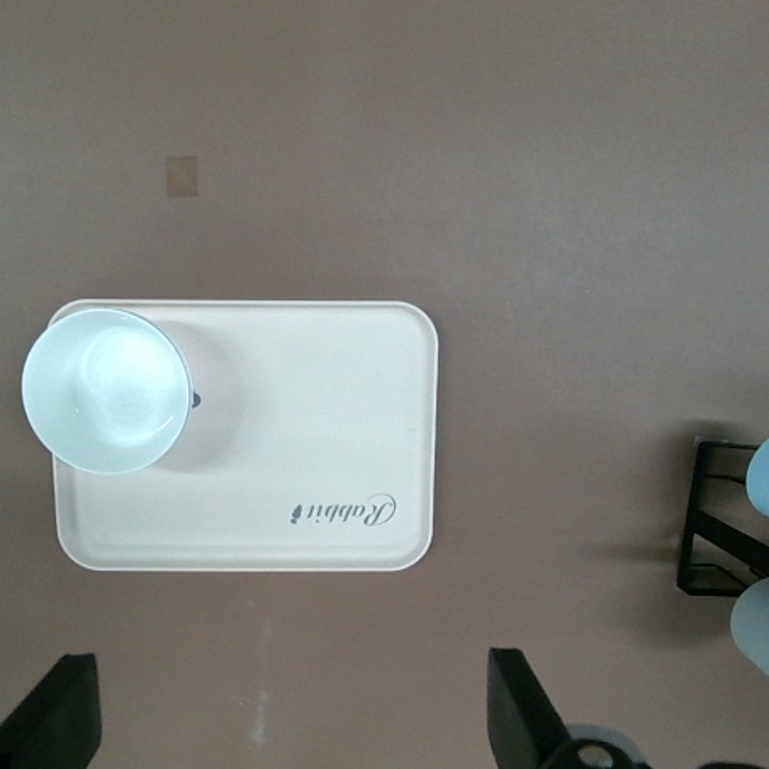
**How far to go forward till I'm level with the white bowl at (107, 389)?**
35 centimeters

**Which direction, left or right, aligns the end effector with the white bowl?**
left

